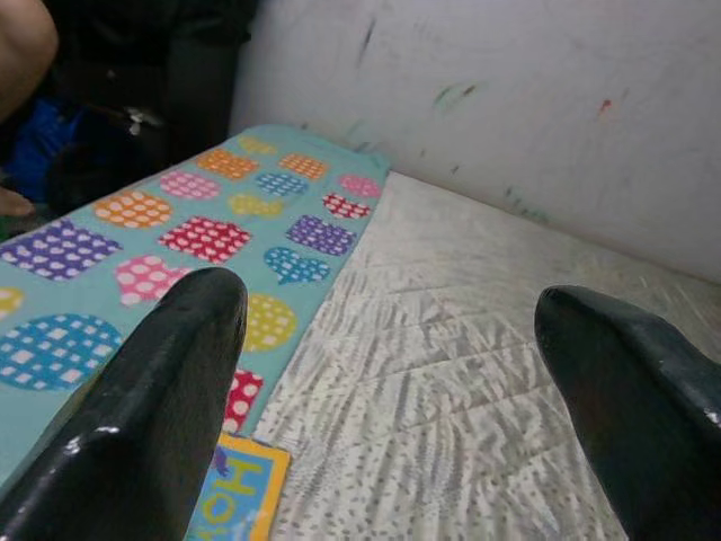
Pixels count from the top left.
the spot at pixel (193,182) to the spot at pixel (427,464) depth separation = 0.426 m.
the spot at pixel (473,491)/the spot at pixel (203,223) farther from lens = The spot at pixel (203,223).
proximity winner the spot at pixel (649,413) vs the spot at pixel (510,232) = The spot at pixel (649,413).
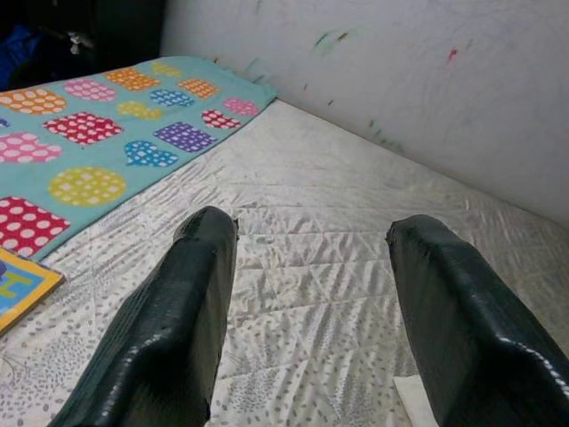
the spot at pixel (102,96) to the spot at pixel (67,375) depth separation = 0.547 m.
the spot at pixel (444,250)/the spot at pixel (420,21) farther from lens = The spot at pixel (420,21).
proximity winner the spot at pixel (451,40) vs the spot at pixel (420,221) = The spot at pixel (420,221).
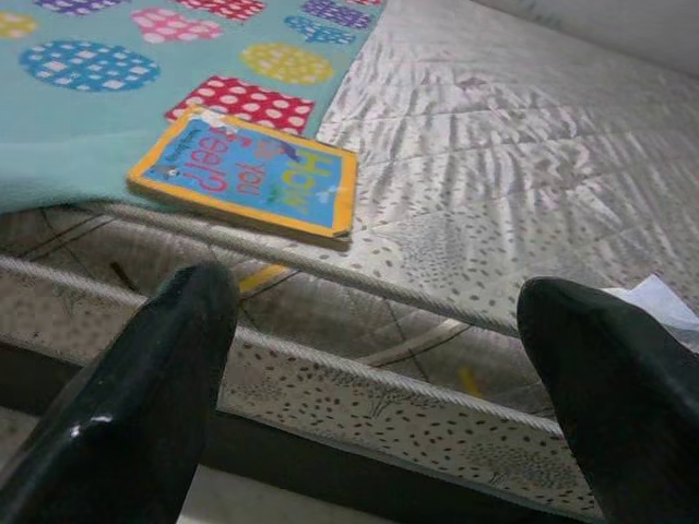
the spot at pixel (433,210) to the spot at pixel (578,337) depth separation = 0.367 m.
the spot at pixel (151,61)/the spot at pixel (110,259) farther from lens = The spot at pixel (151,61).
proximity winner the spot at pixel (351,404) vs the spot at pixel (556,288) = The spot at pixel (556,288).
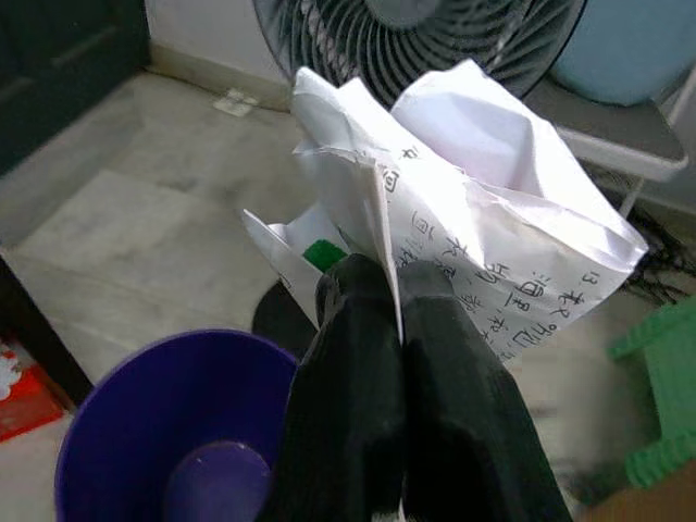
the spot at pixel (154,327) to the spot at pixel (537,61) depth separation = 0.500 m.
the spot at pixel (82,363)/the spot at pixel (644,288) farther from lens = The spot at pixel (644,288).
